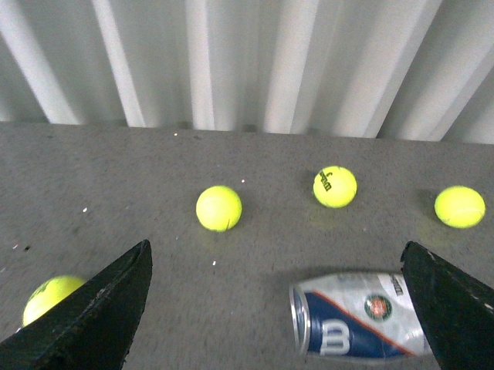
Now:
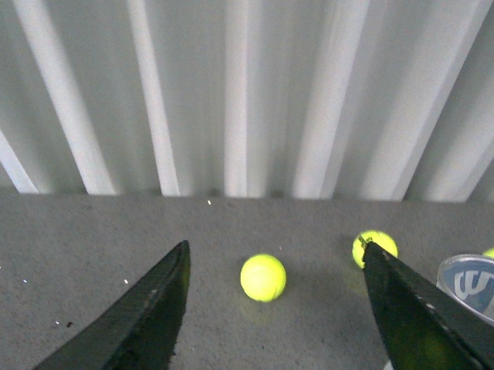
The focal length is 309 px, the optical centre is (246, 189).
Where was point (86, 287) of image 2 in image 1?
[45, 215]
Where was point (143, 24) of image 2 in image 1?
out of view
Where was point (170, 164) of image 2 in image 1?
[132, 92]
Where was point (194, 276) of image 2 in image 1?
[154, 206]
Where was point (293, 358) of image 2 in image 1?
[242, 282]
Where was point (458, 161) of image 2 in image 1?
[434, 97]
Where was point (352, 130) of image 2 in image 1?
[324, 59]
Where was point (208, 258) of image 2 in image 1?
[168, 189]
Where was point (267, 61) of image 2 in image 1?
out of view
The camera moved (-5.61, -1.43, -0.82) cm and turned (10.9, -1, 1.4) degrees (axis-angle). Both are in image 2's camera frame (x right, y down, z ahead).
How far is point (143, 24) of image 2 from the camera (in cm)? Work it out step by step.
Match in image 1: out of view, so can't triangulate
Estimated depth ≈ 44.3 cm
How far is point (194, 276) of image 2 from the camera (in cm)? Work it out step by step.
Match in image 1: (154, 206)
Lens distortion: small
Without the rotation = (154, 206) rotated by (-10.9, 1, -1.4) degrees = (158, 268)
Parallax in x = 158 - 194 = -36 px
Pixels from centre = 158 - 246 = -88 px
Depth = (focal length * move right - pixels from centre * move ahead) / parallax = (309 * (-5.61) - (-88) * (-0.82)) / (-36) = (-1733.49 - 72.16) / (-36) = -1805.65 / (-36) = 50.2 cm
